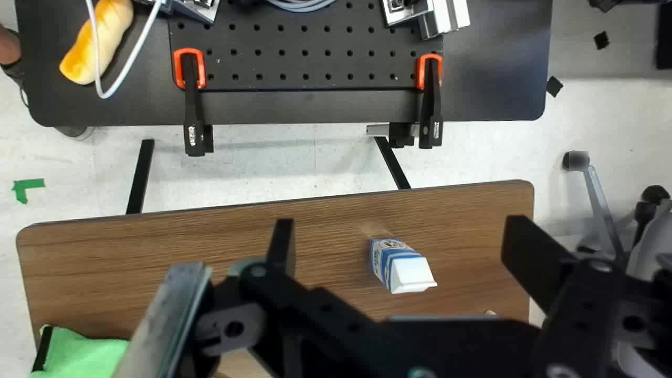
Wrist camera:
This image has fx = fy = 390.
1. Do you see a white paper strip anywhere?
No.
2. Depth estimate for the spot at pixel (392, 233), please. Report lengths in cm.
49.2
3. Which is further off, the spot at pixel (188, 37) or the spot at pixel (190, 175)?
spot at pixel (190, 175)
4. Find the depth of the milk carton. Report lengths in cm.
40.2
